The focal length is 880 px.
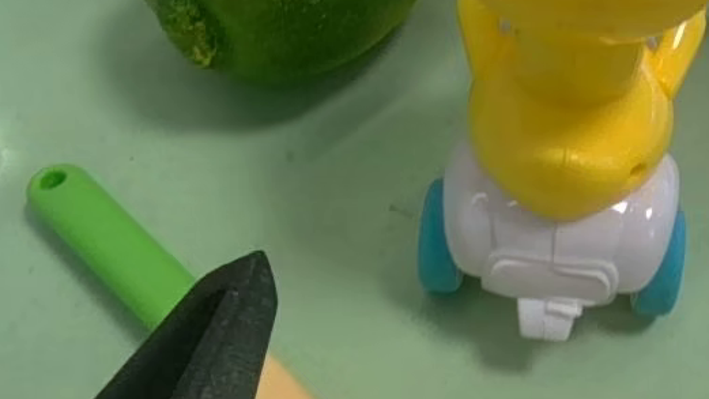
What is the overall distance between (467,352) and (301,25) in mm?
84

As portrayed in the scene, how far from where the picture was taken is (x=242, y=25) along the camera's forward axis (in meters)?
0.211

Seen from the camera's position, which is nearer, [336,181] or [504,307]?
[504,307]

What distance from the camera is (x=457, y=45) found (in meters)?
0.254

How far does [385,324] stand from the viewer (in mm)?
203

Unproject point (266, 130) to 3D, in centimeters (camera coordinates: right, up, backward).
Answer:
(-2.1, 1.7, -24.1)

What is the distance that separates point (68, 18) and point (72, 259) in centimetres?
8.3

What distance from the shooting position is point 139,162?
239 mm

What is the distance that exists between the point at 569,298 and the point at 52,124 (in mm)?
146

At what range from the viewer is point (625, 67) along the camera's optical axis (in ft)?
0.501

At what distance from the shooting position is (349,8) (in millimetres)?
215

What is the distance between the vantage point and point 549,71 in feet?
0.505

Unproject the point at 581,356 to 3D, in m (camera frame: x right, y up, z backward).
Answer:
(0.052, -0.035, -0.192)

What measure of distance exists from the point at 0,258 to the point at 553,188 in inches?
5.31

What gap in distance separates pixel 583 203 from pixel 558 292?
2.0cm

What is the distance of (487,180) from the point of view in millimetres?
178

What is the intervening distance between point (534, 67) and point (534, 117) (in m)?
0.011

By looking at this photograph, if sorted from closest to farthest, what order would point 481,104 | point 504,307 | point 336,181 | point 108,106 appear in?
point 481,104 < point 504,307 < point 336,181 < point 108,106

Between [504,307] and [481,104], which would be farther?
[504,307]

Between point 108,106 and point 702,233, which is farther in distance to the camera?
point 108,106

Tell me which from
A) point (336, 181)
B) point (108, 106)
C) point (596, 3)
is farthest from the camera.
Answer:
point (108, 106)

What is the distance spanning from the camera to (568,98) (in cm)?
15.8

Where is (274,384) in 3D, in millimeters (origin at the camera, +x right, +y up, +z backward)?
(-16, -38, -183)
